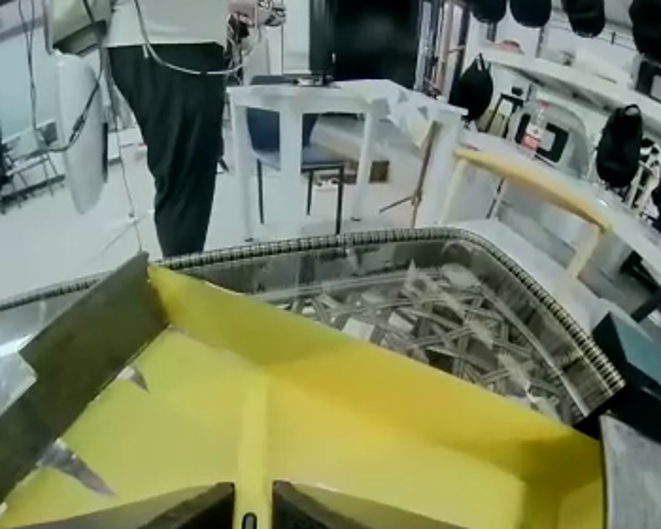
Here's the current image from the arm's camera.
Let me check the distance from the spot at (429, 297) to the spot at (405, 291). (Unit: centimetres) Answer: About 2.1 centimetres.
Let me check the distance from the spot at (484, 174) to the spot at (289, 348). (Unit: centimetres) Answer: About 201.6 centimetres.
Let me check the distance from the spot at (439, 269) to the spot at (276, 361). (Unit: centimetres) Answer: About 19.1 centimetres.
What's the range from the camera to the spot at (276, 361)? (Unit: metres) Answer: About 0.134 metres.
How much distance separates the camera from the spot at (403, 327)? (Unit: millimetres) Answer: About 209 millimetres.
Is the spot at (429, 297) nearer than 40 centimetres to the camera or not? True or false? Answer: True.
